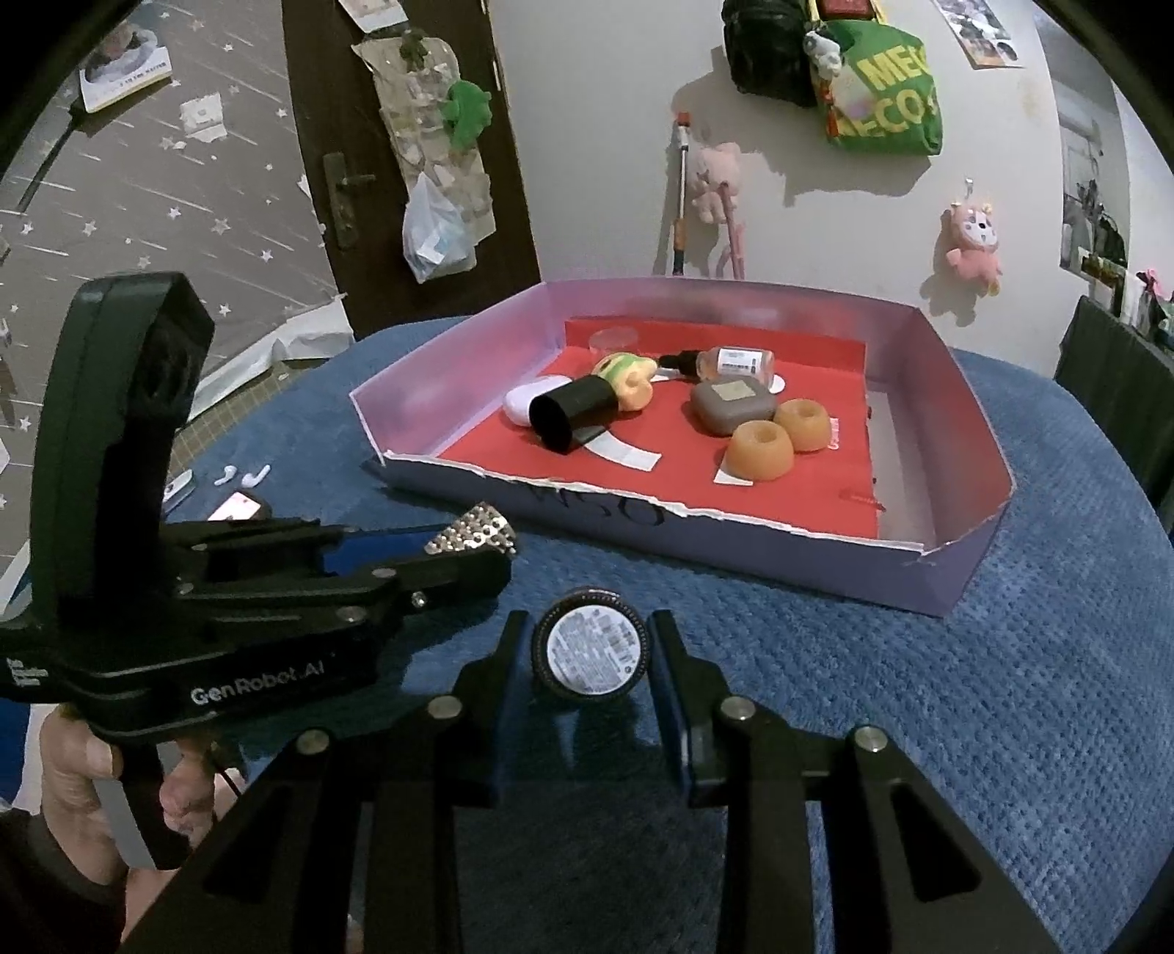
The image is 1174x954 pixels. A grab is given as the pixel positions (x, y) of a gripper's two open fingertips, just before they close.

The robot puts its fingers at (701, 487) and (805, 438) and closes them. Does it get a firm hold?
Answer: No

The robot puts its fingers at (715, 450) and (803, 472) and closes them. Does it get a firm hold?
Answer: Yes

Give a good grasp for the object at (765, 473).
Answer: [[705, 455], [810, 467]]

